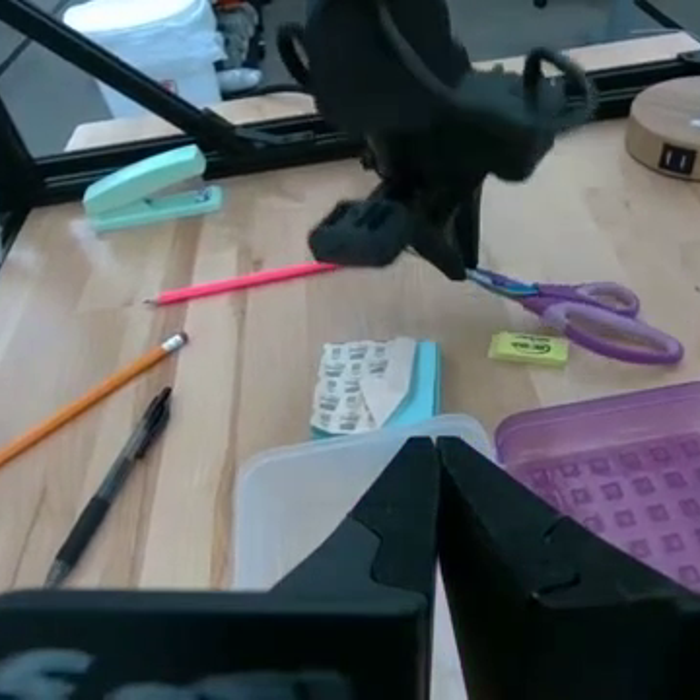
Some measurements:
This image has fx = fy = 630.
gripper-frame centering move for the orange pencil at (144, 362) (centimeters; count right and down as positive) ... -16.8, 10.4
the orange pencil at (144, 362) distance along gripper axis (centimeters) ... 31.0
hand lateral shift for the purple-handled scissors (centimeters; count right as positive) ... 13.0
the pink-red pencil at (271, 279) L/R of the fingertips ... left
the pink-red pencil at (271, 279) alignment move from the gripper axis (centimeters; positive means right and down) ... -8.9, 6.2
